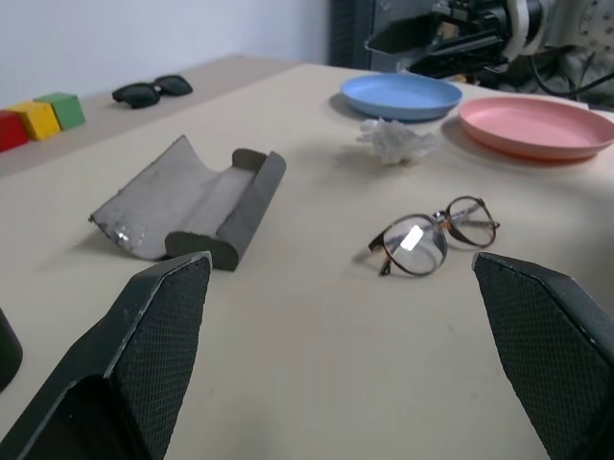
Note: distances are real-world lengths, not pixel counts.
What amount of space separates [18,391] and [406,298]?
0.24 m

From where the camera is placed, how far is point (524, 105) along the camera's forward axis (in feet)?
1.88

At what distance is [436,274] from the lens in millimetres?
280

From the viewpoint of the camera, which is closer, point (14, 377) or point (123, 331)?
point (123, 331)

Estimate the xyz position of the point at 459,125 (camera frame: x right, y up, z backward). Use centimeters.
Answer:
(21.1, 15.0, -52.4)

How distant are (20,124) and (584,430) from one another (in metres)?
0.65

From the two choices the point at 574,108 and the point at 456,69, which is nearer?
the point at 456,69

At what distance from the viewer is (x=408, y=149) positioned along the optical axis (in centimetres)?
42.8

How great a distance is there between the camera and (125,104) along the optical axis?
658 millimetres

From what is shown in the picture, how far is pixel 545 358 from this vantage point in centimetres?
7.1

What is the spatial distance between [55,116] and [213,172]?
30.6 cm

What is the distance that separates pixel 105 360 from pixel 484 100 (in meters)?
0.66

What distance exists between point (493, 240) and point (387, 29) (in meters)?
0.21

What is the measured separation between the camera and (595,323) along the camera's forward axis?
6.2 centimetres

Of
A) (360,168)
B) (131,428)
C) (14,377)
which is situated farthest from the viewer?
(360,168)

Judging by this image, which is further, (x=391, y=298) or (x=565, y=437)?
(x=391, y=298)

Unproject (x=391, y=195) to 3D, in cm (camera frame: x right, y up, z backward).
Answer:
(8.3, 3.6, -37.2)

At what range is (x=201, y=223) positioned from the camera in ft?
1.08

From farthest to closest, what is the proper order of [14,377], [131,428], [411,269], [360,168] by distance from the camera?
[360,168]
[411,269]
[14,377]
[131,428]

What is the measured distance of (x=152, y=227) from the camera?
12.85 inches

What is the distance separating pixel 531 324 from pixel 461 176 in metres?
0.35

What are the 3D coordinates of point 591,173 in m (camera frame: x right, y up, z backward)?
(0.305, 0.064, -0.402)

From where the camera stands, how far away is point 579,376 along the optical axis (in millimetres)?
62
